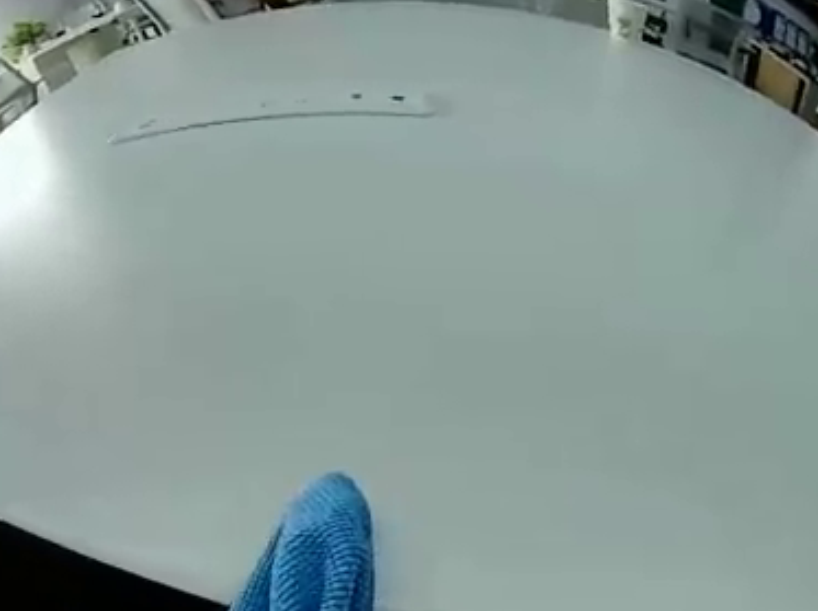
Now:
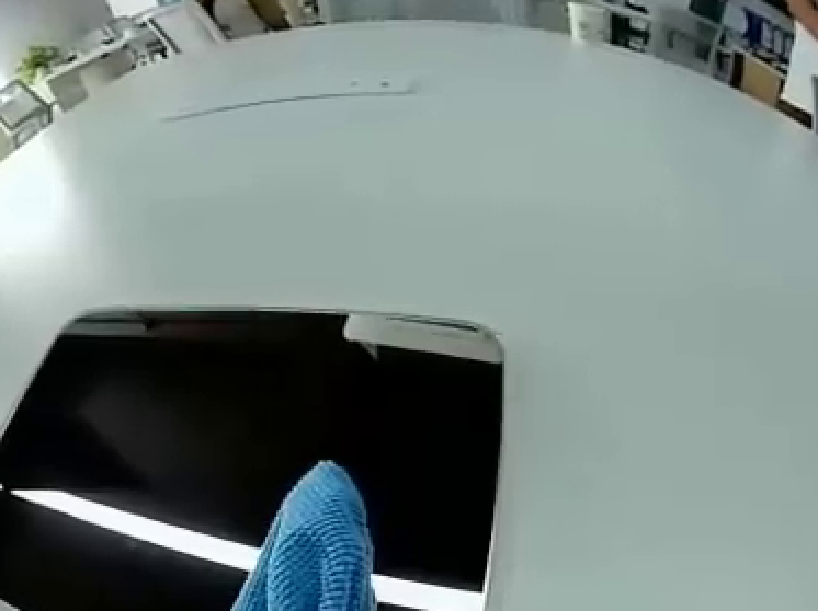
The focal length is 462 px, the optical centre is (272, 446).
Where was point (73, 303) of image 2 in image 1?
out of view
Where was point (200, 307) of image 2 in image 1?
[137, 563]
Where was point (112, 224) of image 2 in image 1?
[40, 330]
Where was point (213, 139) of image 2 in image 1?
[176, 179]
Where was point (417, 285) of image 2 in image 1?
[449, 571]
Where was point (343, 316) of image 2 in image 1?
out of view
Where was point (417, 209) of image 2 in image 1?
[462, 380]
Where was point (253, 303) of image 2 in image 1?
[209, 571]
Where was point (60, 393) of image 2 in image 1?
out of view
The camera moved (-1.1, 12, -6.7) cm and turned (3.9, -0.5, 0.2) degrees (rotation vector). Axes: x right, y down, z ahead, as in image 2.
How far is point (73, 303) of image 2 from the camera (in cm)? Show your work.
In image 1: out of view, so can't triangulate
Depth by eye ~ 26.4 cm
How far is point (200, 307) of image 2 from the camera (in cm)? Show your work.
In image 1: (137, 563)
Lens distortion: small
Without the rotation = (137, 563) rotated by (-3.9, 0.5, -0.2) degrees = (139, 597)
Shift in y = 597 - 307 = 290 px
Pixels from centre = 597 - 446 = 151 px
Depth = (focal length * move down - pixels from centre * move ahead) / shift = (462 * 12 - 151 * (-6.7)) / 290 = (5544 - (-1011.7)) / 290 = 6555.7 / 290 = 22.6 cm
